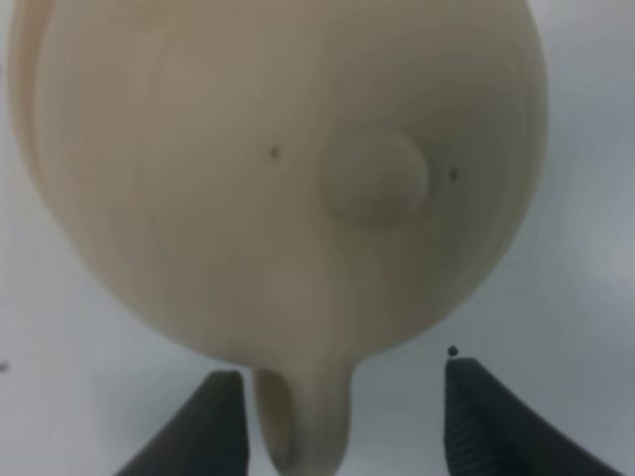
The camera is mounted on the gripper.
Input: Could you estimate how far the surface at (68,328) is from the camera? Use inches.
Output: 5.9 in
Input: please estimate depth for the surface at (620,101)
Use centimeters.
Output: 17.2 cm
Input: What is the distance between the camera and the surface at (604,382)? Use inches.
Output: 8.1 in
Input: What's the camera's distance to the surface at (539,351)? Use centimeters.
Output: 19.3 cm
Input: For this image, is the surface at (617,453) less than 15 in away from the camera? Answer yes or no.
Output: yes
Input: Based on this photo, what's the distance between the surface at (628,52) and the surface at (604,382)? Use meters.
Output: 0.108 m
